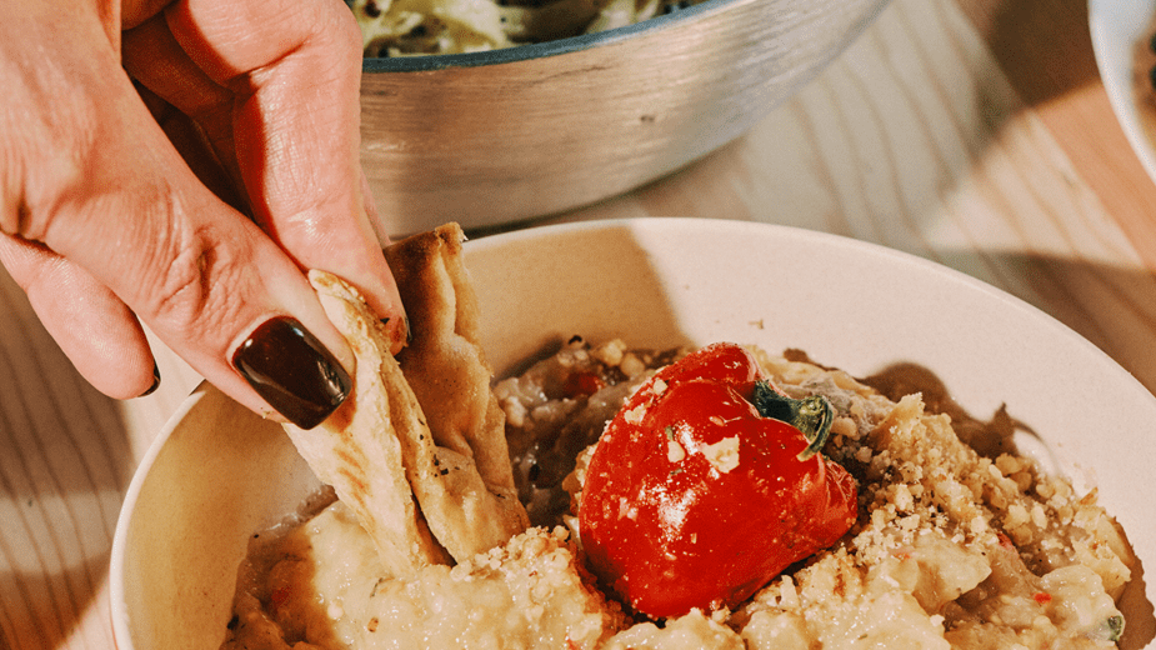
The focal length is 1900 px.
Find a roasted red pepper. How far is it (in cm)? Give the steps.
Location: (710, 485)
Opposite edges: (595, 573), (825, 401)
Apparent size = sqrt((825 - 595)**2 + (573 - 401)**2) = 287 px
Physical size ~ 4.9 cm
Distance from the camera = focal length * physical size / apparent size = 1900 * 4.9 / 287 = 32.4 cm
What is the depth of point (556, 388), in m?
0.378
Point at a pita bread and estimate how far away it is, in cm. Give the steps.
Location: (396, 425)
Opposite edges: (401, 244), (433, 561)
Apparent size = sqrt((433 - 401)**2 + (561 - 244)**2) = 319 px
Physical size ~ 5.5 cm
Distance from the camera = focal length * physical size / apparent size = 1900 * 5.5 / 319 = 32.8 cm
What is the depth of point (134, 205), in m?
0.289
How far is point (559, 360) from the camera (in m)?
0.379
